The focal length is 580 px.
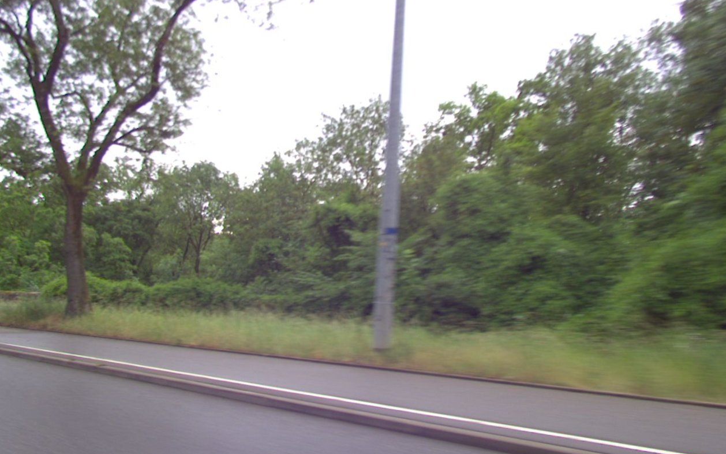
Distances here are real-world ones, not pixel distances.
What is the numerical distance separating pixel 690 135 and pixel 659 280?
4576mm

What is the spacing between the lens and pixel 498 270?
1331cm

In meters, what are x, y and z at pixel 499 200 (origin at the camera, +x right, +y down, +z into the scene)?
(3.33, -0.62, 14.49)

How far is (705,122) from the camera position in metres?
13.0

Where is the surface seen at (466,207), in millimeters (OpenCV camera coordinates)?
(2540, -468, 14568)

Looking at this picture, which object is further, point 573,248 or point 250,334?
point 573,248

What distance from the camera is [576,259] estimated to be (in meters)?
13.3

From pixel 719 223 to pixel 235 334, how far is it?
9284 millimetres

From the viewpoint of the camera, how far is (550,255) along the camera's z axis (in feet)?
42.8

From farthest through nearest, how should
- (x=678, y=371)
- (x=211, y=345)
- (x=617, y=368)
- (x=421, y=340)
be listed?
(x=211, y=345)
(x=421, y=340)
(x=617, y=368)
(x=678, y=371)

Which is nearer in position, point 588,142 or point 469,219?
point 469,219

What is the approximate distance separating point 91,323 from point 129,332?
8.30 ft

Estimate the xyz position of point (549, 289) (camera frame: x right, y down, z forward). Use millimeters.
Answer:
(3912, 1284, 12361)

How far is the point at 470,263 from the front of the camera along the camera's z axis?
45.2 ft

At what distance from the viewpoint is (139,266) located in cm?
6359

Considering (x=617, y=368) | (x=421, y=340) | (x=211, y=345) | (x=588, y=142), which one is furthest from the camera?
(x=588, y=142)

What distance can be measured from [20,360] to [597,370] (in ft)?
33.0

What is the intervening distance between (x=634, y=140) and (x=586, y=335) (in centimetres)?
605

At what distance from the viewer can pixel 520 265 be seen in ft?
43.1

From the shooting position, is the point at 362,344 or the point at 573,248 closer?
the point at 362,344

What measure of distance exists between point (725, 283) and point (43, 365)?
1153cm

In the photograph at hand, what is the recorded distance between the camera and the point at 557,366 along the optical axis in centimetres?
834

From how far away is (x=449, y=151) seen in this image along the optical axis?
19.8 meters
